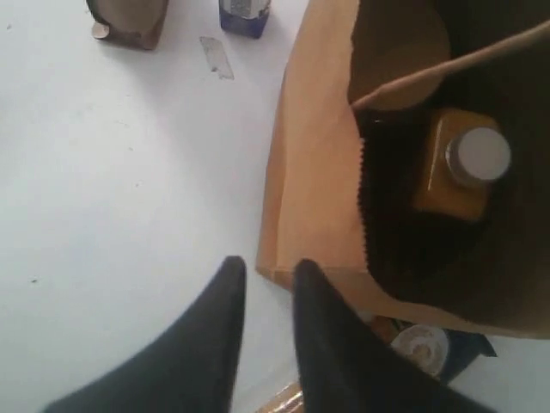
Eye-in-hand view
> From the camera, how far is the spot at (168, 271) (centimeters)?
It's about 40.2 centimeters away.
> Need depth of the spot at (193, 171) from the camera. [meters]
I'd say 0.424 meters.
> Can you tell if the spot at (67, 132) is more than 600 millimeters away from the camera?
Nope
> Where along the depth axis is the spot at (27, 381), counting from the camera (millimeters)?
I'd say 370 millimeters.
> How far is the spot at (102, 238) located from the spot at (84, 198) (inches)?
Straight line: 1.7 inches.
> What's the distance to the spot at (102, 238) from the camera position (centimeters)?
Estimated at 40.3 centimeters.
